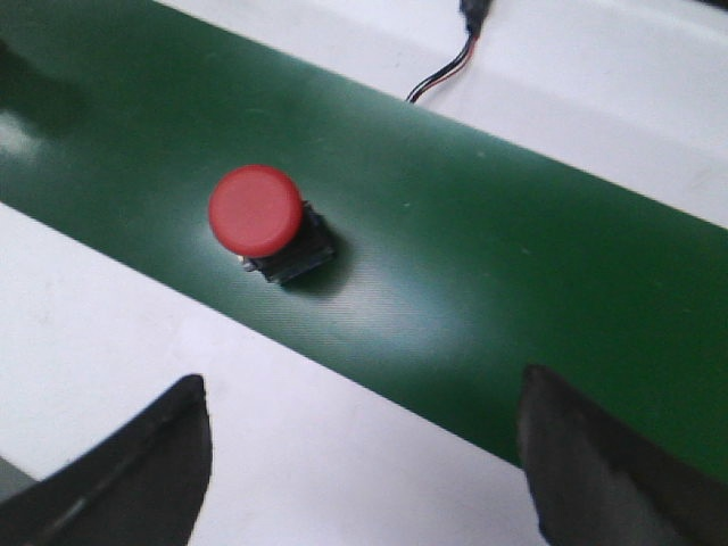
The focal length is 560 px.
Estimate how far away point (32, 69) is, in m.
0.336
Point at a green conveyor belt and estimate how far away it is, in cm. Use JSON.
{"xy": [491, 258], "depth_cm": 28.1}
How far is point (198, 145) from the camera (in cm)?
31.3
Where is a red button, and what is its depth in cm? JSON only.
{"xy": [256, 205], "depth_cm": 21.3}
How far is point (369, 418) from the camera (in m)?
0.340
